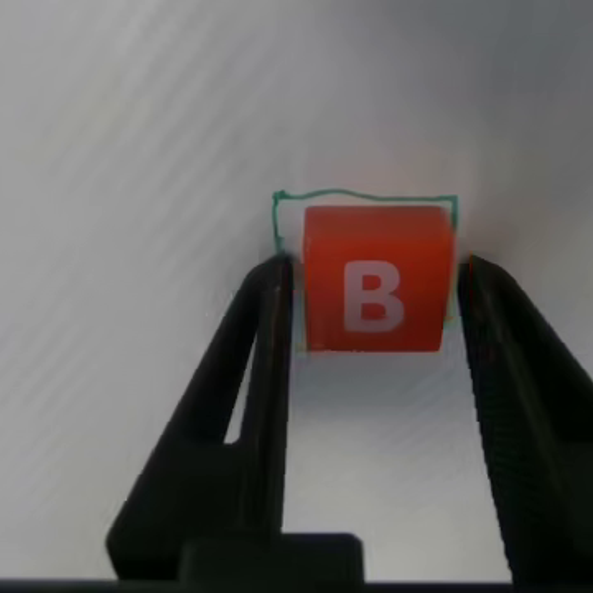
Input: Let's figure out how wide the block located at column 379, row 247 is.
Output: Roughly 3.0 cm.
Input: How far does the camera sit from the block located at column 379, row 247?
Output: Roughly 10.6 cm.
